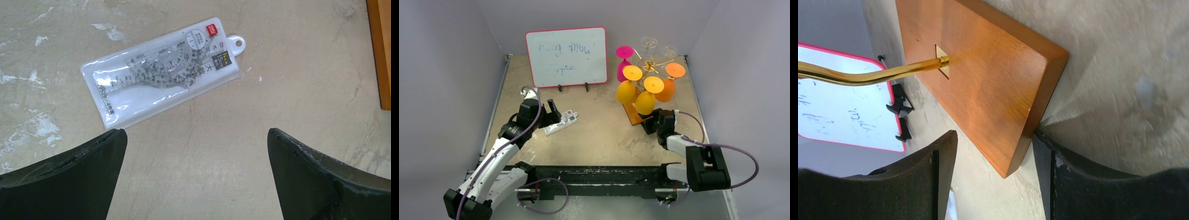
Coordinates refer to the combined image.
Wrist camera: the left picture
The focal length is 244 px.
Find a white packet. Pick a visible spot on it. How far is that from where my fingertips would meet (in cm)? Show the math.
Where the fingertips would meet: pixel (196, 133), depth ≈ 14.8 cm
White packet: pixel (160, 79), depth ≈ 28.7 cm
Ahead = object depth - fingertip depth = 28.7 - 14.8 = 13.9 cm
Right of the fingertips ≈ -4.9 cm
Down from the fingertips ≈ -4.1 cm
Total distance = √(ahead² + right² + down²) = √(13.9² + (-4.9)² + (-4.1)²) = 15.3 cm
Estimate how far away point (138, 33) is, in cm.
27.9
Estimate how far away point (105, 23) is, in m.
0.27
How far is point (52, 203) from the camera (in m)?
0.08
